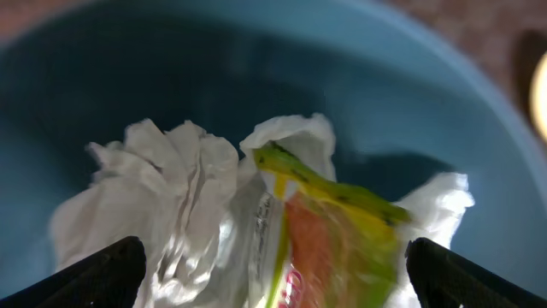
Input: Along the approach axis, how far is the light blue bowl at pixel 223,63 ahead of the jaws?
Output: 5 cm.
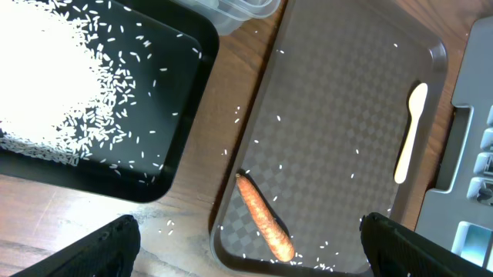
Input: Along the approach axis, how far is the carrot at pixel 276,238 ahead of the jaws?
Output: 15 cm.
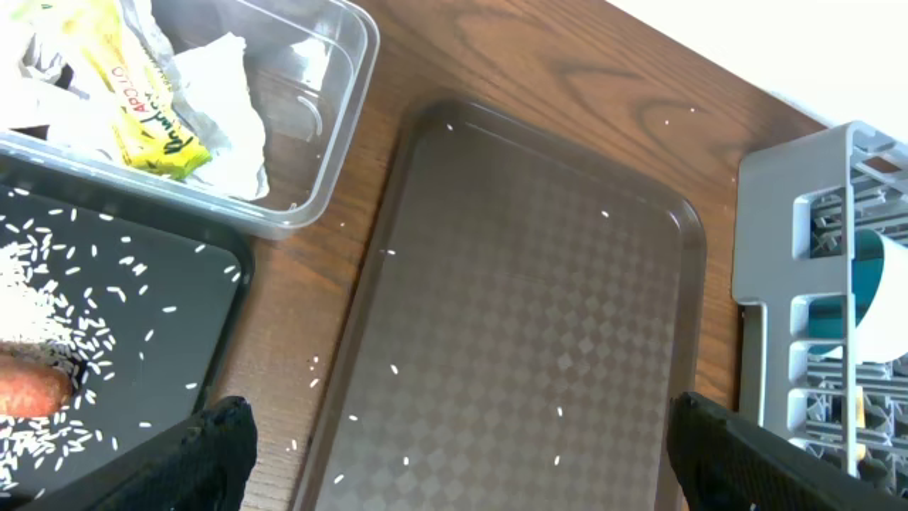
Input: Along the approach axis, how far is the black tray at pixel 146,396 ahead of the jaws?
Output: 13 cm.
